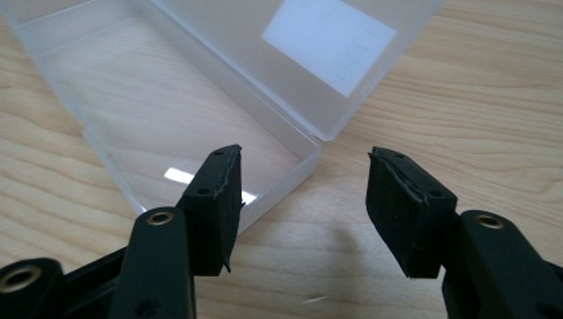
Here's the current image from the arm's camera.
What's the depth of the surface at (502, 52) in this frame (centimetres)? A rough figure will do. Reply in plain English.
Depth: 19 centimeters.
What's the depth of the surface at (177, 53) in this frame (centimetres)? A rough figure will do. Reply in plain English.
Depth: 18 centimeters.
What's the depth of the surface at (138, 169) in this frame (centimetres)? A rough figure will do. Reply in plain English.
Depth: 13 centimeters.
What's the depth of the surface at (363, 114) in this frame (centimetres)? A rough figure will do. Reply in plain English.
Depth: 15 centimeters.
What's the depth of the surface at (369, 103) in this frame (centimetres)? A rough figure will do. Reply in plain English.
Depth: 16 centimeters.
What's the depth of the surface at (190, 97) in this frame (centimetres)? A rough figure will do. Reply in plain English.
Depth: 16 centimeters.
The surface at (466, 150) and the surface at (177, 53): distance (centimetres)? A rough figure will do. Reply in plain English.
Close to 17 centimeters.
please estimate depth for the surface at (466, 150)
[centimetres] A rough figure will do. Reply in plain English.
14 centimeters, roughly.
